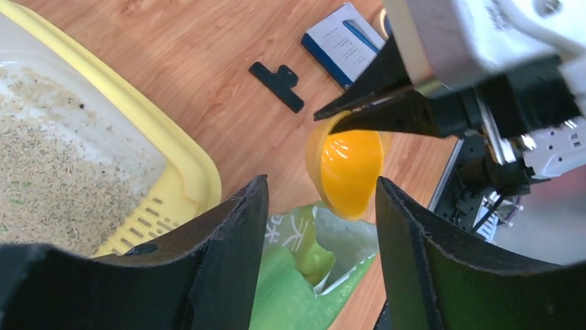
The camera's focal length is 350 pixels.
If the black clip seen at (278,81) were removed, would the number of items to the right of the gripper, from the camera's view, go down?
Answer: No
For someone behind the camera facing the same way, is the litter box seen at (186,183) on their right-hand side?
Answer: No
Would a small rightward shift of the gripper, as seen by the wrist camera, take it toward or away from the black clip?
Answer: Away from
